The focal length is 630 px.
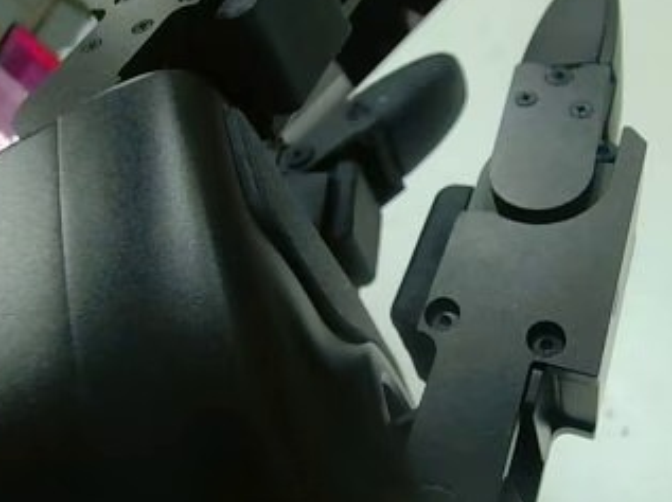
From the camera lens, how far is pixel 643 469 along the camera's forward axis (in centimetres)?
21.3

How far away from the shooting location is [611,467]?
0.730 ft

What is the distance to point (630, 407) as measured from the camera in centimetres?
22.7

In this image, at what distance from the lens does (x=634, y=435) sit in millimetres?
221

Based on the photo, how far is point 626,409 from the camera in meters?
0.23
